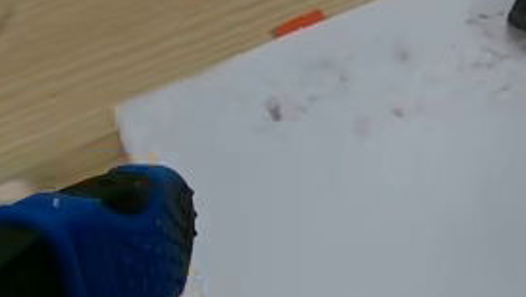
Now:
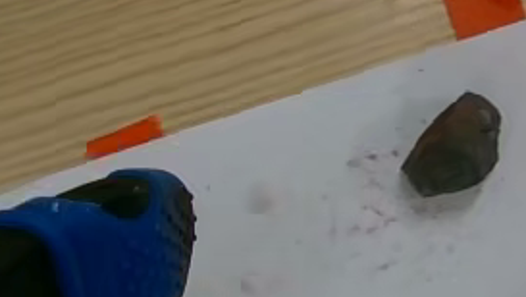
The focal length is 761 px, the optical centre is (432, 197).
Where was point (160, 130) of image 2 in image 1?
[324, 15]
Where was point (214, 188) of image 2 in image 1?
[365, 50]
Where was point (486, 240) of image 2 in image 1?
out of view
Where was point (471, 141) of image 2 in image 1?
out of view
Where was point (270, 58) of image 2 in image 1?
out of view
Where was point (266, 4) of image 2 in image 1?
out of view
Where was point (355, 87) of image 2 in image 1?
out of view
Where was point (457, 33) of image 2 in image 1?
out of view
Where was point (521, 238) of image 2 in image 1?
out of view
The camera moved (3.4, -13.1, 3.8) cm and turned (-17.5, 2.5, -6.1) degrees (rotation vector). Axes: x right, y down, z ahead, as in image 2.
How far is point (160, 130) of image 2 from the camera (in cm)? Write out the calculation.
Match in image 1: (324, 15)
Lens distortion: small
Corrected for the turn = (324, 15) rotated by (17.5, -2.5, 6.1) degrees = (309, -276)
Disparity in y = -276 - 130 = -406 px
Pixels from centre = -276 - 197 = -473 px
Depth = (focal length * move down - pixels from centre * move ahead) / disparity = (761 * (-13.1) - (-473) * 3.8) / (-406) = (-9969.1 - (-1797.4)) / (-406) = -8171.7 / (-406) = 20.1 cm
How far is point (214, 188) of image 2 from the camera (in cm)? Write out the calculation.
Match in image 1: (365, 50)
Lens distortion: small
Corrected for the turn = (365, 50) rotated by (17.5, -2.5, 6.1) degrees = (353, -225)
Disparity in y = -225 - 188 = -413 px
Pixels from centre = -225 - 197 = -422 px
Depth = (focal length * move down - pixels from centre * move ahead) / disparity = (761 * (-13.1) - (-422) * 3.8) / (-413) = (-9969.1 - (-1603.6)) / (-413) = -8365.5 / (-413) = 20.3 cm
